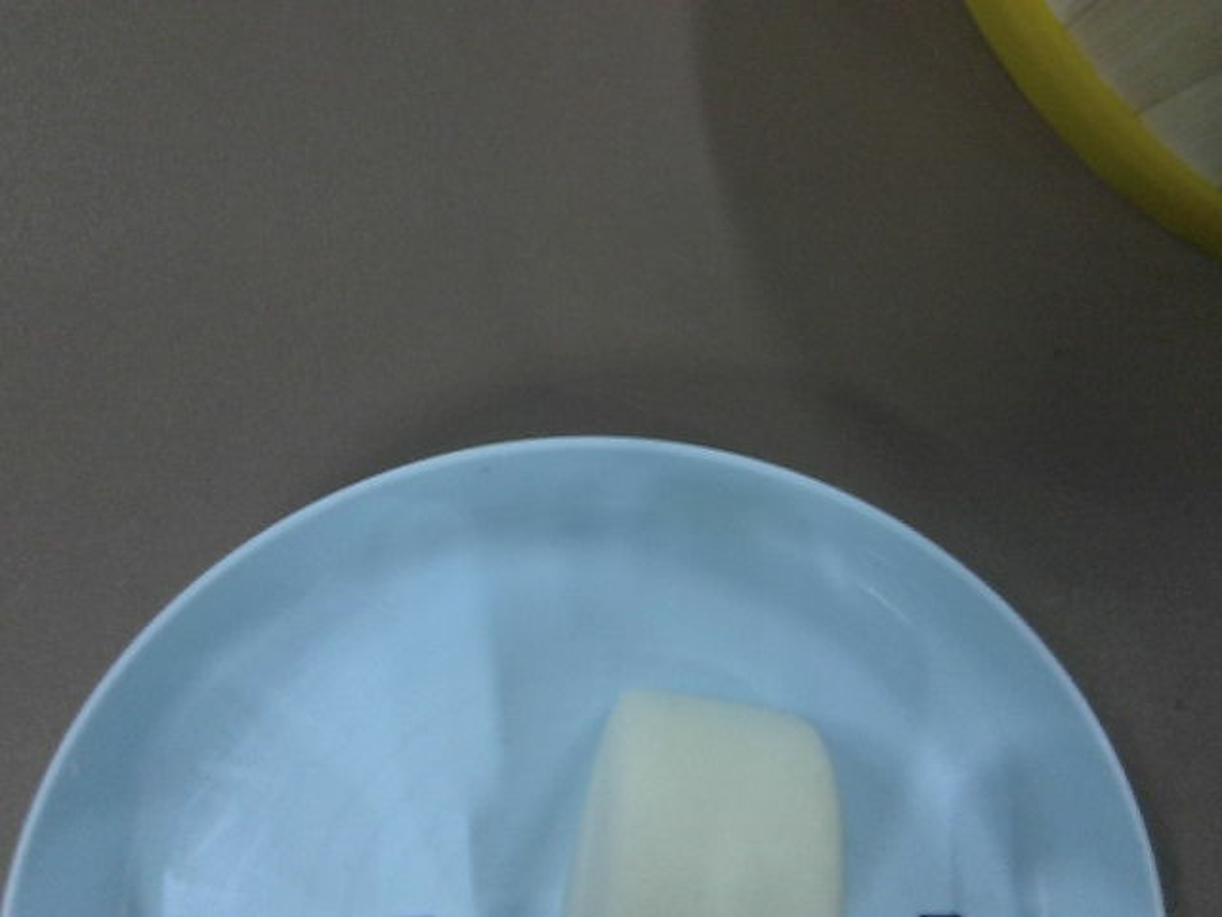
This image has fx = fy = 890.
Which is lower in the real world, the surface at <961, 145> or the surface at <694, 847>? The surface at <961, 145>
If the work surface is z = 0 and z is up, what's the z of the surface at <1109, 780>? 2.0 centimeters
